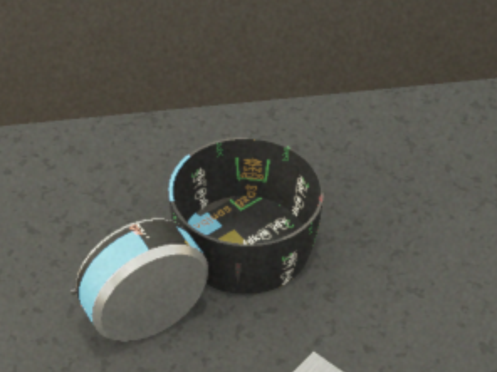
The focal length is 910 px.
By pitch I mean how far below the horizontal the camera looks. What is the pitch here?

45°.

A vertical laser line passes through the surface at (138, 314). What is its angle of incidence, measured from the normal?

90°.

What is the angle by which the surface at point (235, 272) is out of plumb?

5°.

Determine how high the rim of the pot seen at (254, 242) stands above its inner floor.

5.7 cm.

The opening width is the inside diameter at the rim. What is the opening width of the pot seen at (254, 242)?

10.6 cm.

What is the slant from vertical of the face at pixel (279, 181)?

6°.

